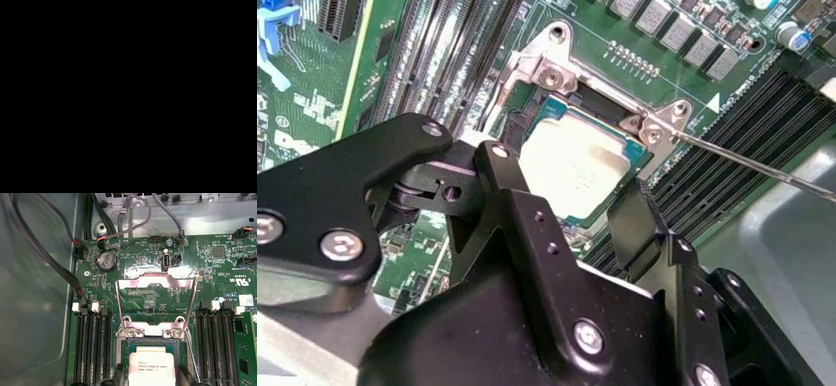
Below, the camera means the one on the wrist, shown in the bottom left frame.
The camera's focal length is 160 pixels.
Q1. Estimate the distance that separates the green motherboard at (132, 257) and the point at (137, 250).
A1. Around 10 mm.

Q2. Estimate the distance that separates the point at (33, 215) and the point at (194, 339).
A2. Around 180 mm.

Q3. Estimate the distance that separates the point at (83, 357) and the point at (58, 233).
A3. Around 130 mm.

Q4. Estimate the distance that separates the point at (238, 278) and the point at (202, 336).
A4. Around 73 mm.

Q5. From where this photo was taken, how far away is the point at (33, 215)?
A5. It's about 123 mm away.

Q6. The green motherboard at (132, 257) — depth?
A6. It's roughly 183 mm from the lens.

